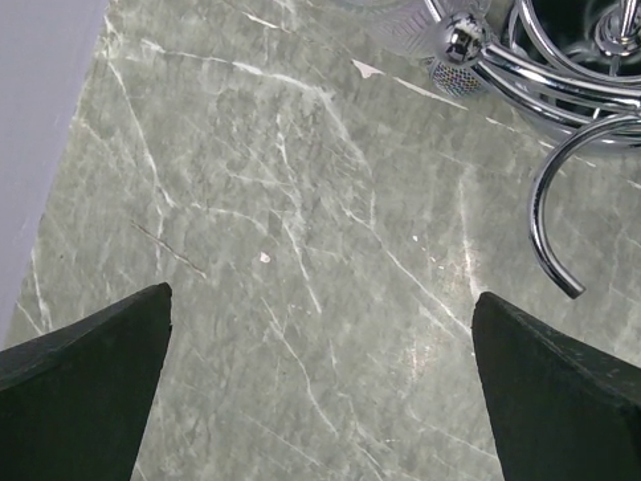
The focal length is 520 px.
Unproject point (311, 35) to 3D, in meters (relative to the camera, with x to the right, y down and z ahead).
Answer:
(-0.007, -0.167, 0.421)

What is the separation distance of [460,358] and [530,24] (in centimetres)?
23.5

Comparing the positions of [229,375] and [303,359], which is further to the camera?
[229,375]

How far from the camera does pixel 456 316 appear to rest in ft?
1.255

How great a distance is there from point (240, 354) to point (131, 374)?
1.163 ft

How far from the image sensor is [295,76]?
16.89 inches

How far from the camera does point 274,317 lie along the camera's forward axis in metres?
0.452

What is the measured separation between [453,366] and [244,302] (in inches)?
7.45

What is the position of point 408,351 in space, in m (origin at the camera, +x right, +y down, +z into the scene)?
(0.069, 0.086, 0.401)

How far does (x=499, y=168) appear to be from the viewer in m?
0.362

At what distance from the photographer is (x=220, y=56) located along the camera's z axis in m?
0.460

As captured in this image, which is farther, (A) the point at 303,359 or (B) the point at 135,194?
(B) the point at 135,194

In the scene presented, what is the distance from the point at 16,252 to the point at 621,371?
0.629m

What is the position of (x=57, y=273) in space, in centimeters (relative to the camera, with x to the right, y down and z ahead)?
(-28.4, 3.6, 57.0)

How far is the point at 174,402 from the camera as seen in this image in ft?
1.668

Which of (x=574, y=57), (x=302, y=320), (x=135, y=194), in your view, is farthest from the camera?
(x=135, y=194)

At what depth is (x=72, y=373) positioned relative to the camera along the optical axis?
3.82 inches

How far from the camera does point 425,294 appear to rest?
0.392 metres

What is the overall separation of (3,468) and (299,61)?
0.393 m

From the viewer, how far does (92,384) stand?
104mm

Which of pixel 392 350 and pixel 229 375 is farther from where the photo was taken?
pixel 229 375

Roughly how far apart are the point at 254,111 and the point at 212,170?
0.067m

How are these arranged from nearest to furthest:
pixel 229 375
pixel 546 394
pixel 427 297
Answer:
pixel 546 394, pixel 427 297, pixel 229 375
